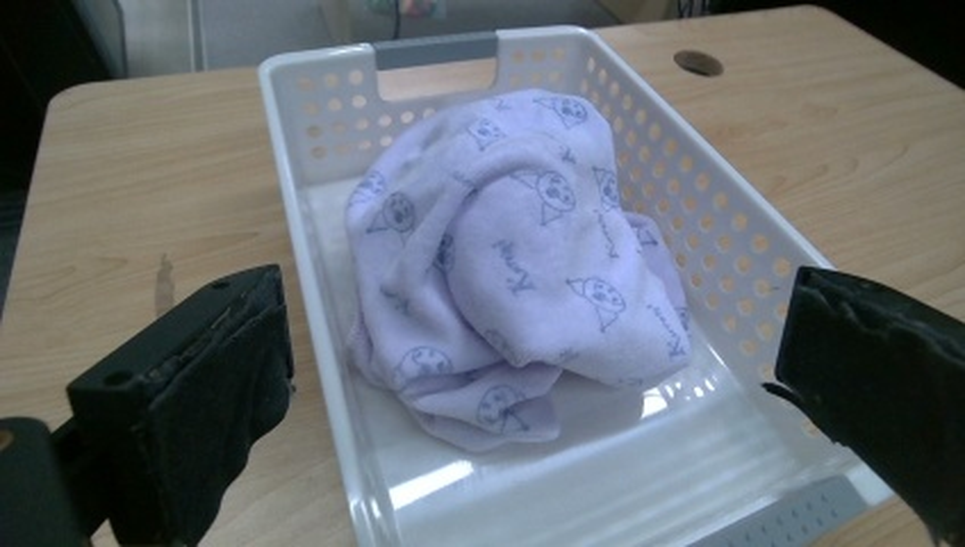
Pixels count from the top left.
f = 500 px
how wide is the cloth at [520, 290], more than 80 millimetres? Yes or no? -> Yes.
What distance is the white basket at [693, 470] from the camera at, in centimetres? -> 23.1
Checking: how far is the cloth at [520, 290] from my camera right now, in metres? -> 0.197
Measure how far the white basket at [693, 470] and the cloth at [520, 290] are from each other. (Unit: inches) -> 4.9
